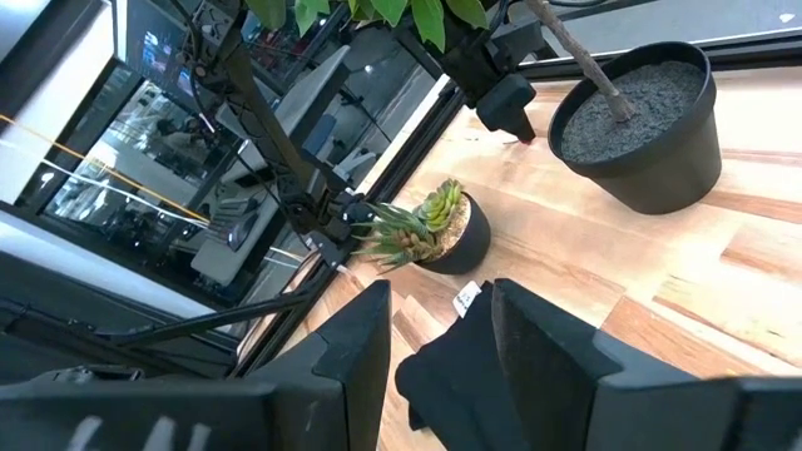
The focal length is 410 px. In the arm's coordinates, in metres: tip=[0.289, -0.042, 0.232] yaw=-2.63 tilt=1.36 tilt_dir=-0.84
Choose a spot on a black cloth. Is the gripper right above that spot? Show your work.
Black cloth: pixel (470, 363)
Where the gripper would land: below the picture
Gap right in the picture ≈ -0.144 m
Gap up in the picture ≈ 0.145 m
Picture right, in the arm's axes = (cos(yaw), sin(yaw)) = (cos(-2.63), sin(-2.63)) = (-0.872, -0.490)
Picture up, in the arm's axes = (-sin(yaw), cos(yaw)) = (0.490, -0.872)
Move = gap right × picture right + gap up × picture up = -0.144 × (-0.872, -0.490) + 0.145 × (0.490, -0.872) = (0.197, -0.056) m
Target = tip + move = (0.289, -0.042) + (0.197, -0.056) = (0.486, -0.098) m
Distance to move = √(0.197² + (-0.056)²) = 0.205 m
Lined up (within 0.02 m)? 0.205 ≥ 0.02, so no
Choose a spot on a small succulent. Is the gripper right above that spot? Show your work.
Small succulent: pixel (431, 224)
Where the gripper would land: below the picture
Gap right in the picture ≈ -0.130 m
Gap up in the picture ≈ 0.291 m
Picture right, in the arm's axes = (cos(yaw), sin(yaw)) = (cos(-2.63), sin(-2.63)) = (-0.872, -0.490)
Picture up, in the arm's axes = (-sin(yaw), cos(yaw)) = (0.490, -0.872)
Move = gap right × picture right + gap up × picture up = -0.130 × (-0.872, -0.490) + 0.291 × (0.490, -0.872) = (0.256, -0.190) m
Target = tip + move = (0.289, -0.042) + (0.256, -0.190) = (0.545, -0.232) m
Distance to move = √(0.256² + (-0.190)²) = 0.319 m
Lined up (within 0.02 m)? 0.319 ≥ 0.02, so no
